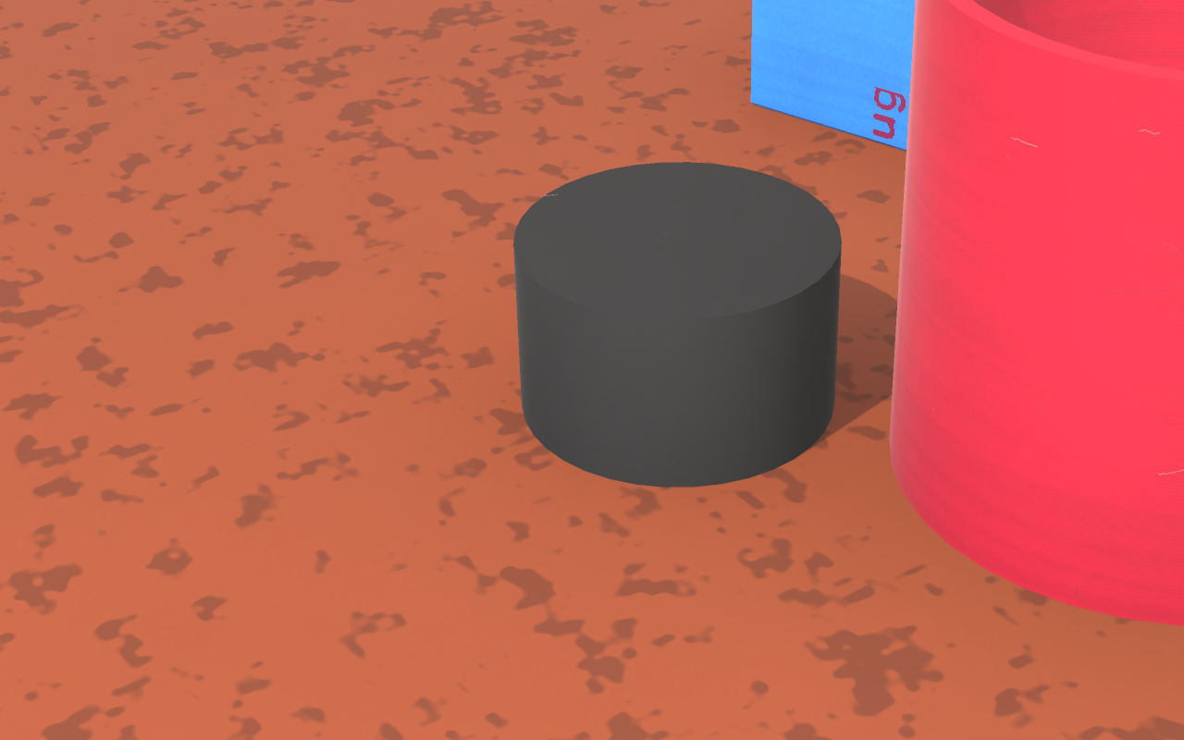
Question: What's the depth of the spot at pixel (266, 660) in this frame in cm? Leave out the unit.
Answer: 29.0

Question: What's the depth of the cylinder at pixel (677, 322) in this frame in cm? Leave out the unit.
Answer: 30.6

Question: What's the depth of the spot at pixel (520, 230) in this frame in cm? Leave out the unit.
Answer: 33.0

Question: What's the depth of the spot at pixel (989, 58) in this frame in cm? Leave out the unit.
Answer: 26.7

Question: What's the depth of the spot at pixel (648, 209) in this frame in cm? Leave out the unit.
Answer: 33.5

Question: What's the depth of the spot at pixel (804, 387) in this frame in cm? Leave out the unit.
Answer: 32.2

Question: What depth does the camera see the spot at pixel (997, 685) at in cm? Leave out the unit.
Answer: 28.2

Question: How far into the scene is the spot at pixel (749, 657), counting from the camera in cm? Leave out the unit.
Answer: 28.8

